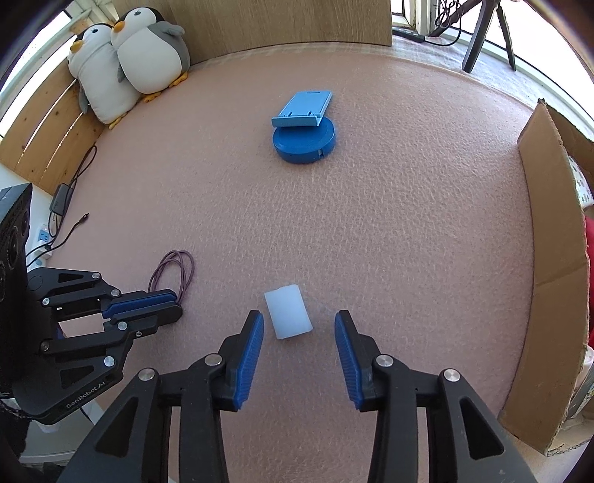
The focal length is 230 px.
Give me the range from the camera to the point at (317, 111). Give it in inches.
6.2 in

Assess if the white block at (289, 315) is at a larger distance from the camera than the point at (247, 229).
No

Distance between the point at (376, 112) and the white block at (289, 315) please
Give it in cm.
18.3 cm

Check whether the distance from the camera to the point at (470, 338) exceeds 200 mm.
No

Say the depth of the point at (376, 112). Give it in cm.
16.6 cm

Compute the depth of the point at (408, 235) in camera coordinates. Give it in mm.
133 mm

